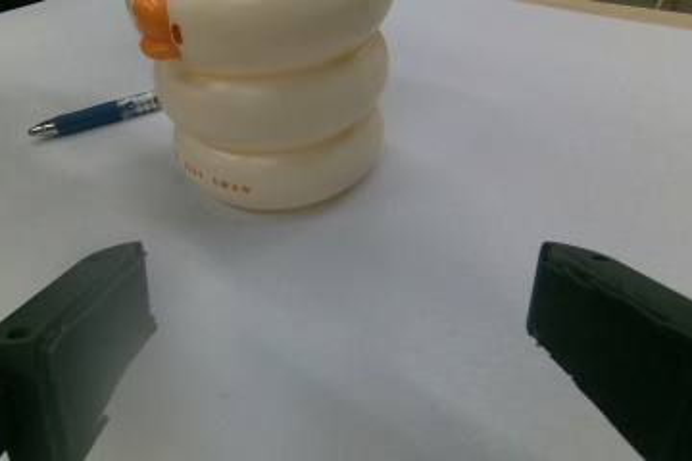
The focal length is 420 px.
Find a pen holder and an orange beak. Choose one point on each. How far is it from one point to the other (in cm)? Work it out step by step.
Pen holder: pixel (270, 75), depth ≈ 14.4 cm
Orange beak: pixel (154, 39), depth ≈ 13.7 cm
Gap across the image ≈ 3.9 cm
Depth gap = 14.4 - 13.7 = 0.7 cm
Total distance = sqrt(gap across the image^2 + depth gap^2) = sqrt(3.9^2 + 0.7^2) = 4.0 cm
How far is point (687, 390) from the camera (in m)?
0.06
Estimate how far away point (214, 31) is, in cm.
12.9
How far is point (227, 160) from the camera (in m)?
0.17
